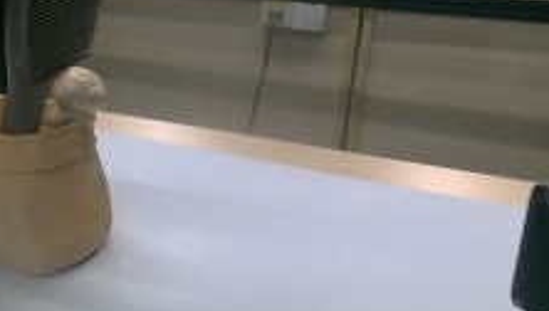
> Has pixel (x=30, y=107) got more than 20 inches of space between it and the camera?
no
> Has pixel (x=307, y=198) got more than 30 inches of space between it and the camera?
no
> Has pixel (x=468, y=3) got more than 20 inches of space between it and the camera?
yes
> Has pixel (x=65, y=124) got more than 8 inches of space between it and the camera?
yes
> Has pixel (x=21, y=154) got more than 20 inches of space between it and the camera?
no
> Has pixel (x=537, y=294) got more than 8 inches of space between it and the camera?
no
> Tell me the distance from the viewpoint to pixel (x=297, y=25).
approx. 57.3 inches
